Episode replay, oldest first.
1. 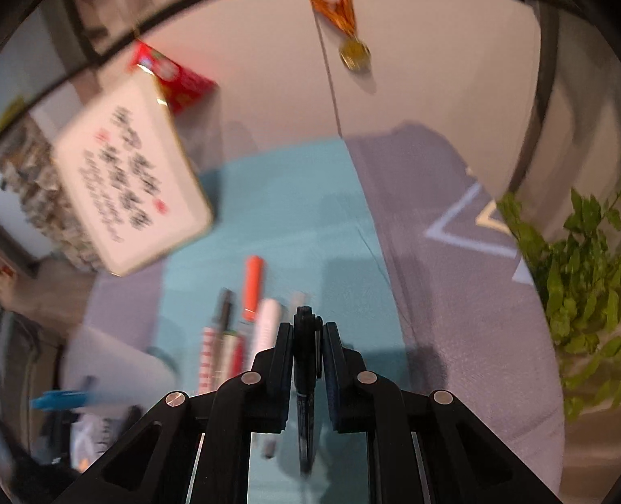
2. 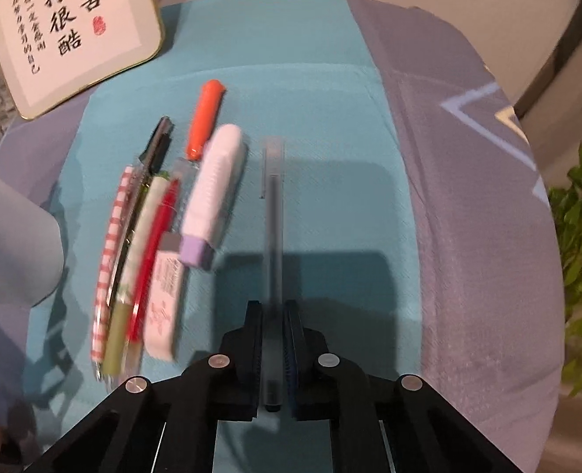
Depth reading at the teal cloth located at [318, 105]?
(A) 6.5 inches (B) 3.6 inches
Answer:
A
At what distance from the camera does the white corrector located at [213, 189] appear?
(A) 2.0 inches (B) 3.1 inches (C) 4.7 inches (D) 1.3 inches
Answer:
C
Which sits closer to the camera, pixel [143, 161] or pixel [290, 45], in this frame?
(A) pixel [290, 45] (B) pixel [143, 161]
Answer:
B
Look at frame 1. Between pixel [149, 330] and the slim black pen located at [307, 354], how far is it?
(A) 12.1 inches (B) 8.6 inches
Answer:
B
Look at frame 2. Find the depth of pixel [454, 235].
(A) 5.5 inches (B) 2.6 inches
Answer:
A
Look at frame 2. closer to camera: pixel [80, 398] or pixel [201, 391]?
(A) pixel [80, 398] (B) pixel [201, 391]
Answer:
B
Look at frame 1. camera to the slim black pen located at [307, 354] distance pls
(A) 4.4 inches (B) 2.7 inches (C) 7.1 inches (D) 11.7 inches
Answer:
A
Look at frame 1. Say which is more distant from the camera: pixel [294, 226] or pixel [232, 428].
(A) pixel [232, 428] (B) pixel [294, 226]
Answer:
B
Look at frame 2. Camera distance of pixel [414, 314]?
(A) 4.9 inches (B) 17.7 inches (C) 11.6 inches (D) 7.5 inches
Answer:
A
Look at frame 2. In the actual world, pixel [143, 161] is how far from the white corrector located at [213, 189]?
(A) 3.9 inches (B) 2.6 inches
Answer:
B
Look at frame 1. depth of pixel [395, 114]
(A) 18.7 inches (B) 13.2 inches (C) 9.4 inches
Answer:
A
